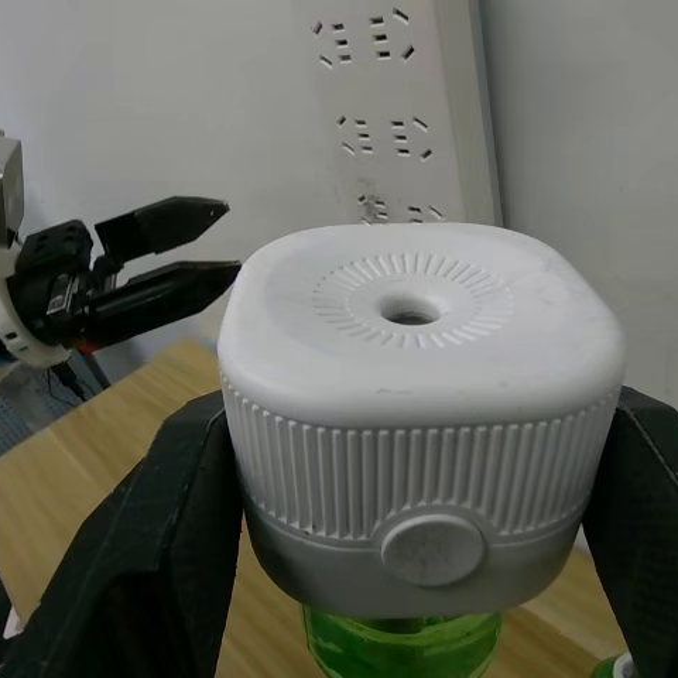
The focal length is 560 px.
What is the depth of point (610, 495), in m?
0.079
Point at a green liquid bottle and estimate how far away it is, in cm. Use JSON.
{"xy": [400, 643], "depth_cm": 8.8}
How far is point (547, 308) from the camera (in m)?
0.078
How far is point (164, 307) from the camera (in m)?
0.270
